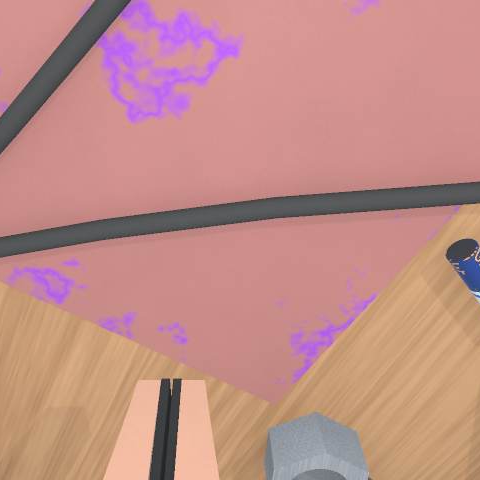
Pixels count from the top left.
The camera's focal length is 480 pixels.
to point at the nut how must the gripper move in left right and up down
51 millimetres to the right and 77 millimetres down in the gripper's frame.
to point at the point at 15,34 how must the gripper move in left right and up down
46 millimetres to the left and 74 millimetres up in the gripper's frame.
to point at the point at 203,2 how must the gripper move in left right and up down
6 millimetres to the right and 82 millimetres up in the gripper's frame.
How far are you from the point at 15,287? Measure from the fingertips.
The gap is 91 millimetres.
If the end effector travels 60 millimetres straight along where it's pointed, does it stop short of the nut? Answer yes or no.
No
